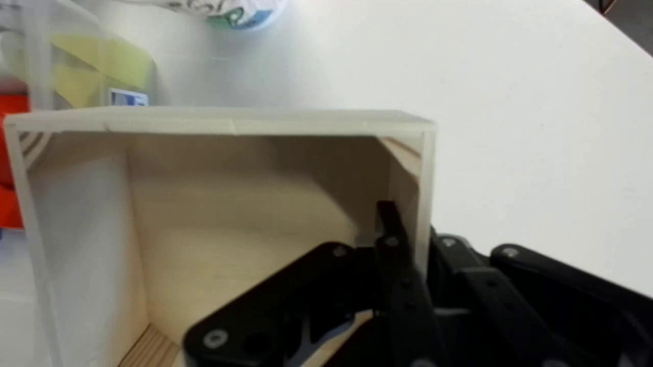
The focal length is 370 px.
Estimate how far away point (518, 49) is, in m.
0.229
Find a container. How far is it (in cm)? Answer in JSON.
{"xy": [180, 198], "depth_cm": 18.1}
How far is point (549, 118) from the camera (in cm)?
23.2
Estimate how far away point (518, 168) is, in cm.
24.0
